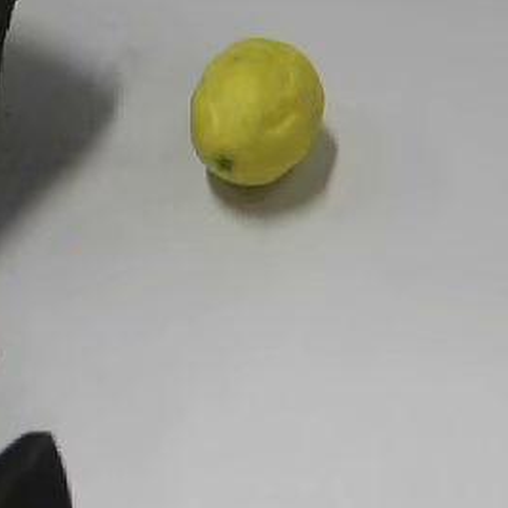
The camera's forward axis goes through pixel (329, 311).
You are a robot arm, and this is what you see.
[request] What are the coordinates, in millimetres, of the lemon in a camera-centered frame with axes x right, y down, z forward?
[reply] -31, -95, 415
